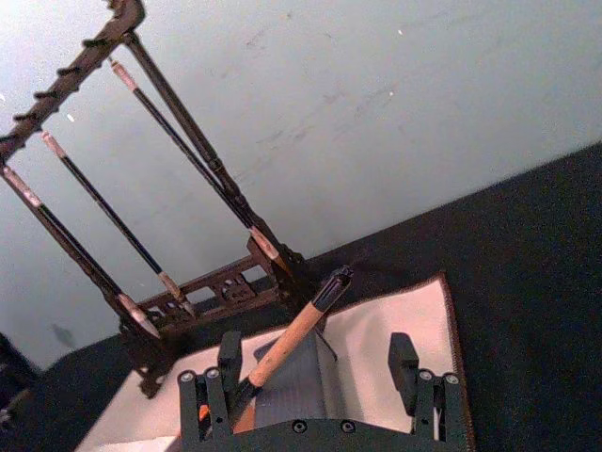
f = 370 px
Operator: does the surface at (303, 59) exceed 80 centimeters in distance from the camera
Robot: no
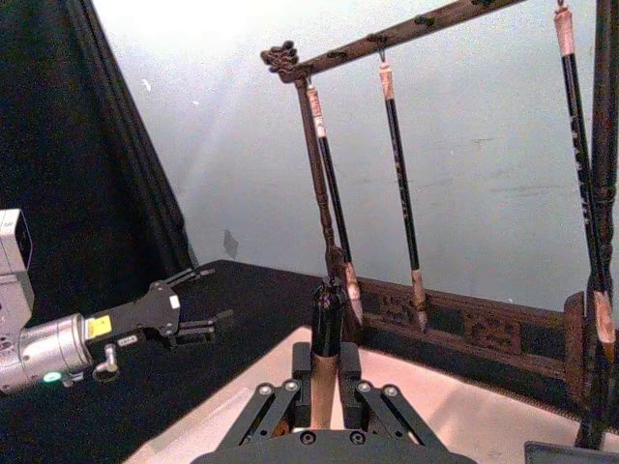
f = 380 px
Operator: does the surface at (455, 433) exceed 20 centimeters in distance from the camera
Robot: yes
